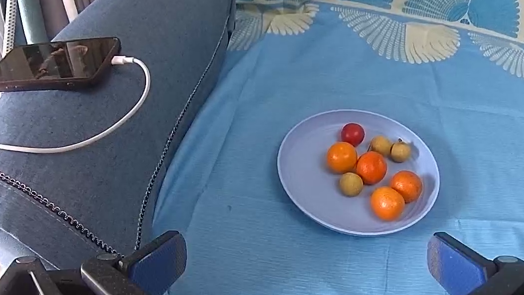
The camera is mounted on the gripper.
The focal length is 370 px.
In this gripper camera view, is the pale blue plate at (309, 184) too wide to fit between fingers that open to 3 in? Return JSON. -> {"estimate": true}
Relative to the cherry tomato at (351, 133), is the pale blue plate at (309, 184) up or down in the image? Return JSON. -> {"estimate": "down"}
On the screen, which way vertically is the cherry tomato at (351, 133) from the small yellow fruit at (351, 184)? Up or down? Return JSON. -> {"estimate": "up"}
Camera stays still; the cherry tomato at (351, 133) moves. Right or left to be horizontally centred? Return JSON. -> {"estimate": "left"}
